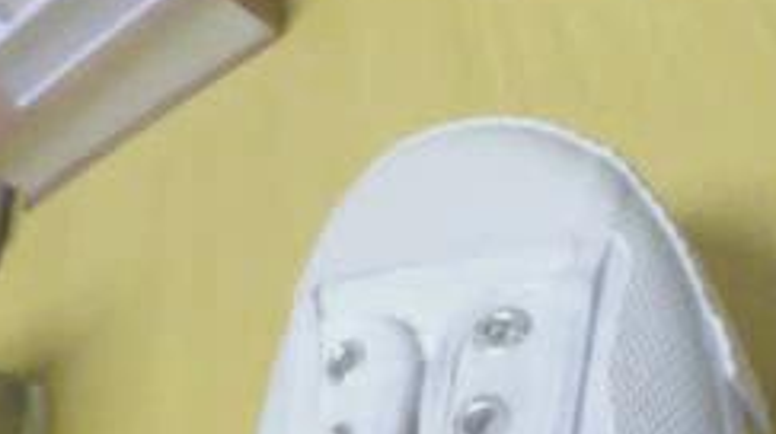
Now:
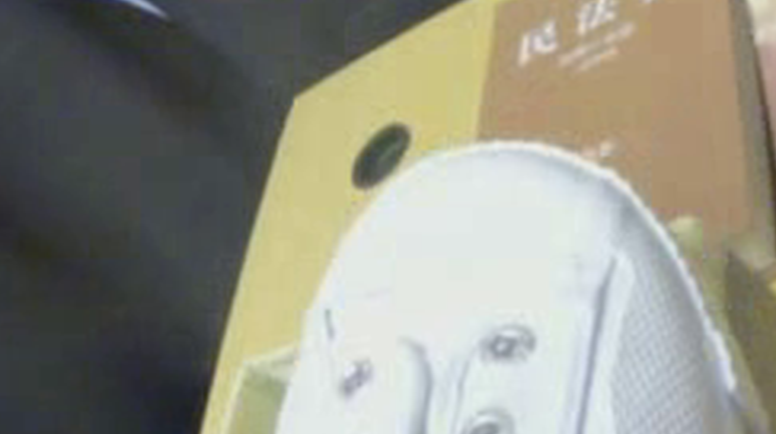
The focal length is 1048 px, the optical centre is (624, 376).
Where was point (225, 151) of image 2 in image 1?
out of view
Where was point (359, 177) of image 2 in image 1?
out of view
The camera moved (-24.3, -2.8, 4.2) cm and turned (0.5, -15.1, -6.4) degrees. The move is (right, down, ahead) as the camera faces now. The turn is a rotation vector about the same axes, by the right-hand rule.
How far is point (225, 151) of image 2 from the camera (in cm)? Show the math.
Same point in image 1: out of view, so can't triangulate
Estimated depth ≈ 93.6 cm
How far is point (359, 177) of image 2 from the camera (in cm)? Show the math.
Same point in image 1: out of view, so can't triangulate
Estimated depth ≈ 72.3 cm
